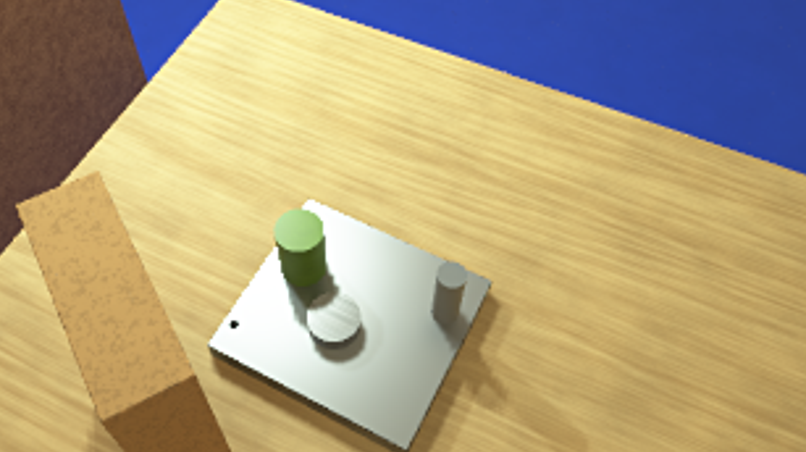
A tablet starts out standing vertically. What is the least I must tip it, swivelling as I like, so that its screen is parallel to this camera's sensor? 57 degrees
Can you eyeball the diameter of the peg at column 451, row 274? 0.022m
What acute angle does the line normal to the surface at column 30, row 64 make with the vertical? 90 degrees
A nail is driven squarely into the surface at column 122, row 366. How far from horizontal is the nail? 90 degrees
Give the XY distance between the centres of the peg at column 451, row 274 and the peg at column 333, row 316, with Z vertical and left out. 0.089m
